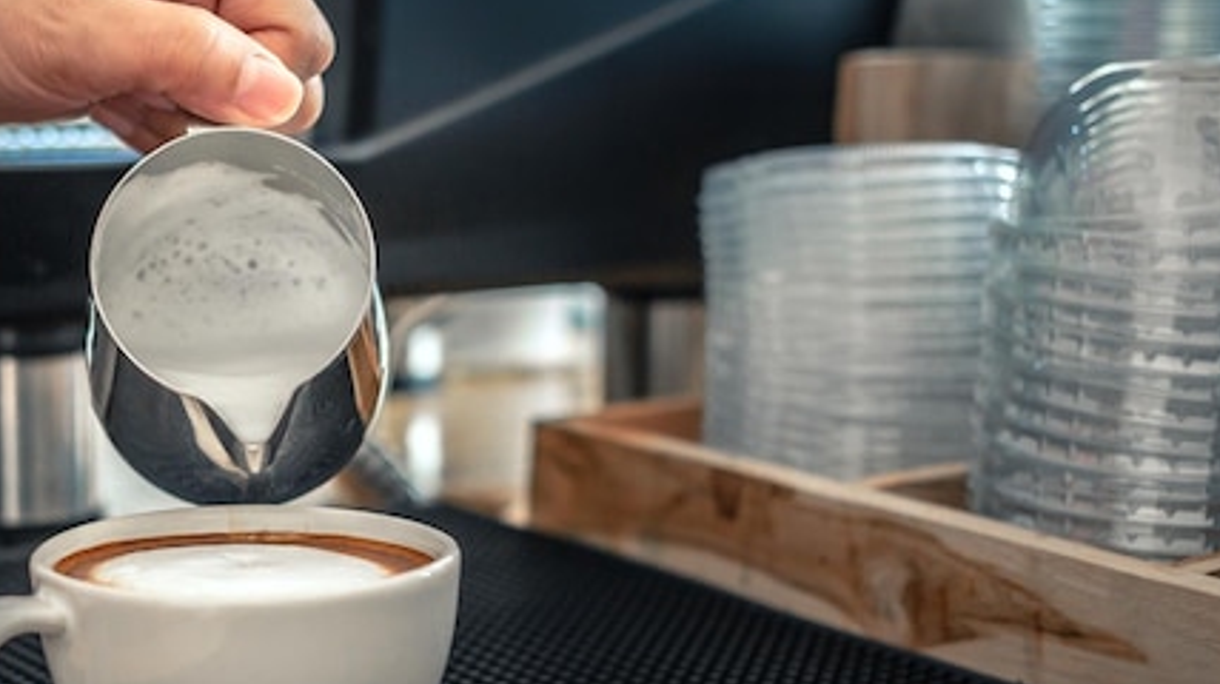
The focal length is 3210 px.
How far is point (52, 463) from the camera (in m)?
1.254
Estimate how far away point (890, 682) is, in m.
0.973
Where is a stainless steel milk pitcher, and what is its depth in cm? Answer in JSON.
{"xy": [235, 317], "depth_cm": 88.0}
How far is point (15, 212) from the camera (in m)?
1.123
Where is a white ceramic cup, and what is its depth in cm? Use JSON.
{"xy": [220, 668], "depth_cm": 80.5}
